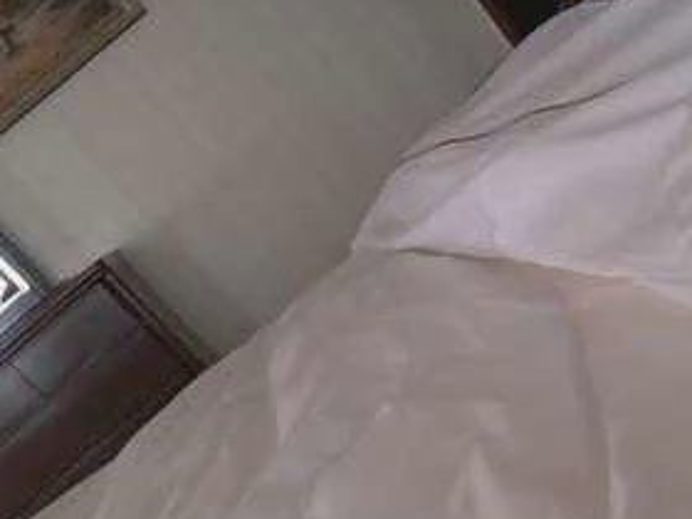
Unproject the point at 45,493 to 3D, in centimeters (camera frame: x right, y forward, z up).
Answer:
(-89.5, 296.9, -70.5)

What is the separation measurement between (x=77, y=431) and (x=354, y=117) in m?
1.43

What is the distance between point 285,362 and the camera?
108.3 cm

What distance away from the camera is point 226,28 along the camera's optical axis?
3.45 meters

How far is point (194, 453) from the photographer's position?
1.06 meters

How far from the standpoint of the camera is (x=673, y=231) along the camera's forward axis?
0.48m

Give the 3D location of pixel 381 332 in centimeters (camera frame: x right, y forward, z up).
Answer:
(3.3, 86.8, -6.6)

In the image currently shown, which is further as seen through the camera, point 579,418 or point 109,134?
point 109,134

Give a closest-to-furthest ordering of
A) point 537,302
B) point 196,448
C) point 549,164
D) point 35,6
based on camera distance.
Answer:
point 549,164
point 537,302
point 196,448
point 35,6

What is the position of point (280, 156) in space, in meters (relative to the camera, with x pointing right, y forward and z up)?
(-0.220, 3.491, 0.352)

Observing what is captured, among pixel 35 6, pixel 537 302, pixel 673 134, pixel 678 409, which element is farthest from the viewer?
pixel 35 6

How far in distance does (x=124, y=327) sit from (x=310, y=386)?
2.20 m

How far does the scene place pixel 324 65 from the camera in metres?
3.50

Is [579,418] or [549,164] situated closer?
[579,418]

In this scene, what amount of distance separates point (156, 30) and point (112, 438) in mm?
1371

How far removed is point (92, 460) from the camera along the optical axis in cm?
298.3

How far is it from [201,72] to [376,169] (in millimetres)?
677

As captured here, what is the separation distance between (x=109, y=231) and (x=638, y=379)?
3061mm

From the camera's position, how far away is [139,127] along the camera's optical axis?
342.3cm

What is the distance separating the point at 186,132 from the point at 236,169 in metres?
0.20

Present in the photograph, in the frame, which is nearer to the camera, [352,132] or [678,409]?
[678,409]

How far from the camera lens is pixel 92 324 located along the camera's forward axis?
2.97m

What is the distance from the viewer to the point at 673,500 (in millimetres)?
365
